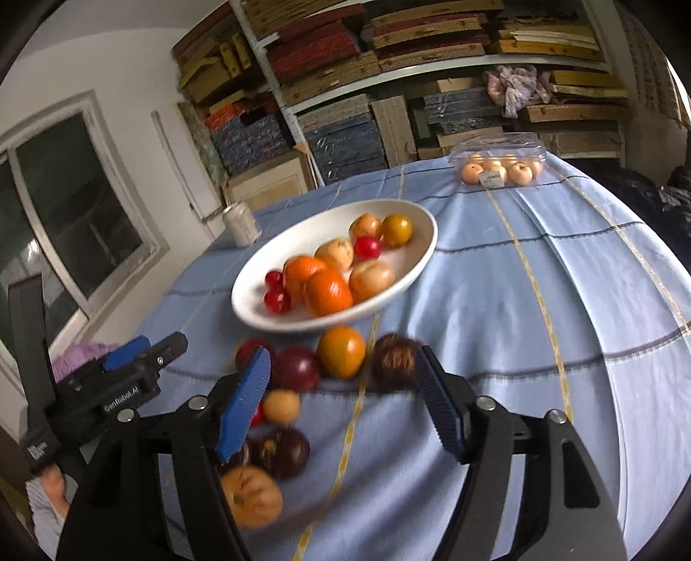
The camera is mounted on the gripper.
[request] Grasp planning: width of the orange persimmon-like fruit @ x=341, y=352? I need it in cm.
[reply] 3.7cm
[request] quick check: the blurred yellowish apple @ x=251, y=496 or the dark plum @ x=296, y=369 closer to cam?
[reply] The blurred yellowish apple
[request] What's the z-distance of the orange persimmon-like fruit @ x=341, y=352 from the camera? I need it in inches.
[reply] 7.5in
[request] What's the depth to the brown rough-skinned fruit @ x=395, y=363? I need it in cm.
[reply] 17.6cm
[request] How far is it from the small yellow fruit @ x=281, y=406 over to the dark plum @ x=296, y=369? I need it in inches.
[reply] 1.2in
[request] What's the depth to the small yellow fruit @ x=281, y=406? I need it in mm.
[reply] 179mm
